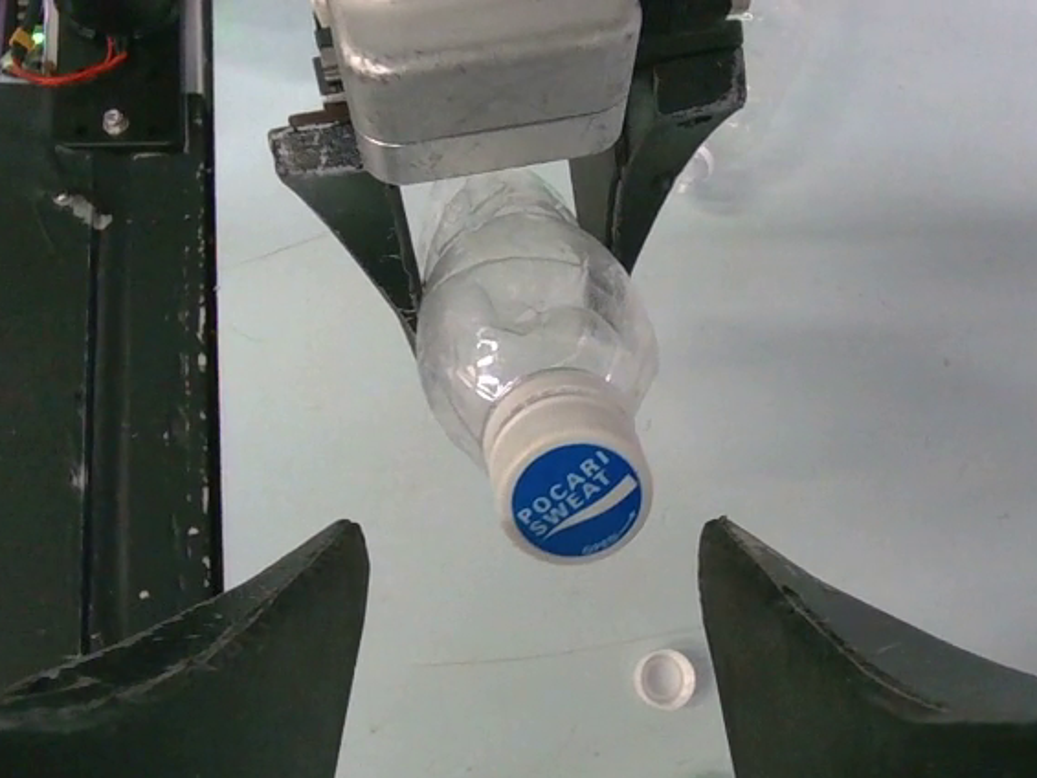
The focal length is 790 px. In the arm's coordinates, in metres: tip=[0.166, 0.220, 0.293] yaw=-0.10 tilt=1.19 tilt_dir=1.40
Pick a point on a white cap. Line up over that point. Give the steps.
White cap: pixel (568, 466)
Going straight down, the gripper lands at: (529, 536)
Error right in the picture ≈ 0.006 m
Error up in the picture ≈ 0.010 m
Picture right, in the arm's axes = (cos(yaw), sin(yaw)) = (cos(-0.10), sin(-0.10)) = (0.995, -0.100)
Picture up, in the arm's axes = (-sin(yaw), cos(yaw)) = (0.100, 0.995)
Move = error right × picture right + error up × picture up = 0.006 × (0.995, -0.100) + 0.010 × (0.100, 0.995) = (0.007, 0.009) m
New position = tip + move = (0.166, 0.220) + (0.007, 0.009) = (0.173, 0.229) m
Length of the move = √(0.007² + 0.009²) = 0.011 m
Lined up before the move (within 0.02 m)? 0.011 < 0.02, so yes
